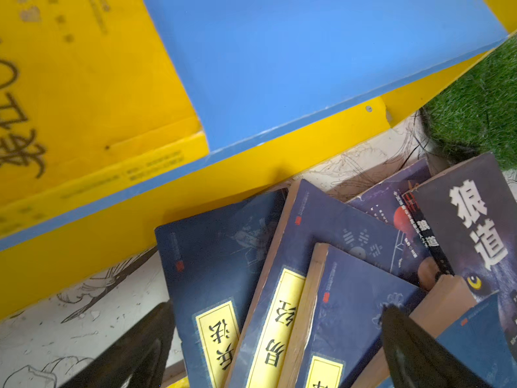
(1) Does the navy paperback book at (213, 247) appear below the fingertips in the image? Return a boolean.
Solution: False
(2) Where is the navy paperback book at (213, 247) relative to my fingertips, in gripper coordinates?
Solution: Left by 0.058 m / down by 0.043 m / forward by 0.094 m
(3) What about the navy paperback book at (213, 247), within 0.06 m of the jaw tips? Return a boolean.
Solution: False
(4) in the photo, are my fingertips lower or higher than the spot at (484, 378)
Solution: Higher
